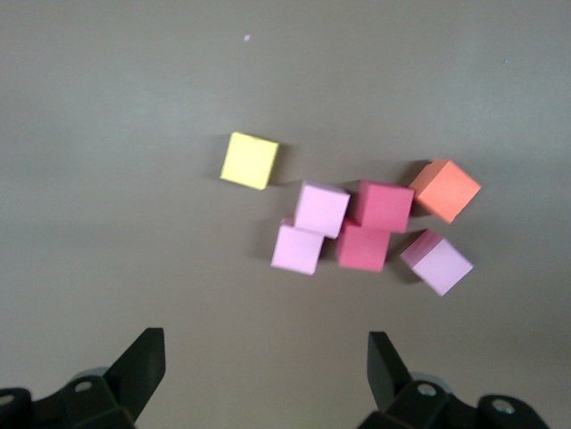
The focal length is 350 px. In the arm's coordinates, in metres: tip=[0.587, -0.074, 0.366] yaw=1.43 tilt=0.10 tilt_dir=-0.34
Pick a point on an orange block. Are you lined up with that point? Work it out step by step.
Orange block: pixel (444, 189)
Spot straight below the gripper: (286, 213)
Error right in the picture: about 0.215 m
Error up in the picture: about 0.040 m
Picture right, in the arm's axes = (cos(yaw), sin(yaw)) = (cos(1.43), sin(1.43)) = (0.140, 0.990)
Picture up, in the arm's axes = (-sin(yaw), cos(yaw)) = (-0.990, 0.140)
Move = error right * picture right + error up * picture up = 0.215 * (0.140, 0.990) + 0.040 * (-0.990, 0.140) = (-0.010, 0.218) m
Goal = tip + move = (0.587, -0.074) + (-0.010, 0.218) = (0.577, 0.144) m
Distance to move = sqrt((-0.010)^2 + 0.218^2) = 0.218 m
Lined up (within 0.02 m)? 0.218 >= 0.02, so no
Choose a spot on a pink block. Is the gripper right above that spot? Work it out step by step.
Pink block: pixel (384, 205)
Spot straight below the gripper: (286, 213)
Error right in the picture: about 0.135 m
Error up in the picture: about 0.020 m
Picture right, in the arm's axes = (cos(yaw), sin(yaw)) = (cos(1.43), sin(1.43)) = (0.140, 0.990)
Picture up, in the arm's axes = (-sin(yaw), cos(yaw)) = (-0.990, 0.140)
Move = error right * picture right + error up * picture up = 0.135 * (0.140, 0.990) + 0.020 * (-0.990, 0.140) = (-0.001, 0.136) m
Goal = tip + move = (0.587, -0.074) + (-0.001, 0.136) = (0.586, 0.062) m
Distance to move = sqrt((-0.001)^2 + 0.136^2) = 0.136 m
Lined up (within 0.02 m)? 0.136 >= 0.02, so no
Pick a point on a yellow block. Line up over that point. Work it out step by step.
Yellow block: pixel (251, 155)
Spot straight below the gripper: (286, 213)
Error right in the picture: about -0.043 m
Error up in the picture: about 0.088 m
Picture right, in the arm's axes = (cos(yaw), sin(yaw)) = (cos(1.43), sin(1.43)) = (0.140, 0.990)
Picture up, in the arm's axes = (-sin(yaw), cos(yaw)) = (-0.990, 0.140)
Move = error right * picture right + error up * picture up = -0.043 * (0.140, 0.990) + 0.088 * (-0.990, 0.140) = (-0.093, -0.030) m
Goal = tip + move = (0.587, -0.074) + (-0.093, -0.030) = (0.494, -0.104) m
Distance to move = sqrt((-0.093)^2 + (-0.030)^2) = 0.098 m
Lined up before moving (within 0.02 m)? 0.098 >= 0.02, so no
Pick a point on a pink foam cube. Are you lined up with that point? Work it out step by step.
Pink foam cube: pixel (431, 256)
Spot straight below the gripper: (286, 213)
Error right in the picture: about 0.203 m
Error up in the picture: about -0.054 m
Picture right, in the arm's axes = (cos(yaw), sin(yaw)) = (cos(1.43), sin(1.43)) = (0.140, 0.990)
Picture up, in the arm's axes = (-sin(yaw), cos(yaw)) = (-0.990, 0.140)
Move = error right * picture right + error up * picture up = 0.203 * (0.140, 0.990) + (-0.054) * (-0.990, 0.140) = (0.082, 0.193) m
Goal = tip + move = (0.587, -0.074) + (0.082, 0.193) = (0.669, 0.119) m
Distance to move = sqrt(0.082^2 + 0.193^2) = 0.210 m
Lined up (within 0.02 m)? 0.210 >= 0.02, so no
